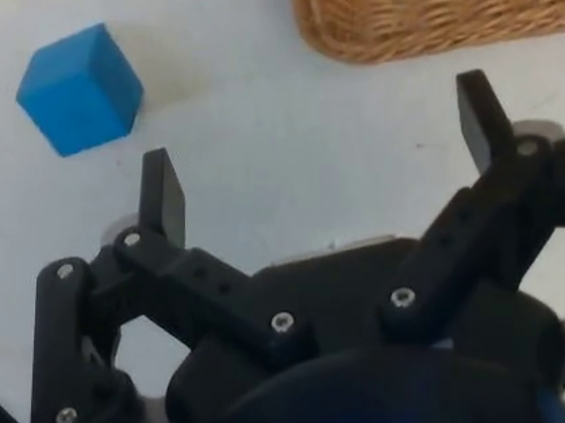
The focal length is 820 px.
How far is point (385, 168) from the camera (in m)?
0.55
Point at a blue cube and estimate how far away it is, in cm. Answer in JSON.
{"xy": [80, 89], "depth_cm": 46.1}
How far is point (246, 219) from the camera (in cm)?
59.0
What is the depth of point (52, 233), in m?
0.62
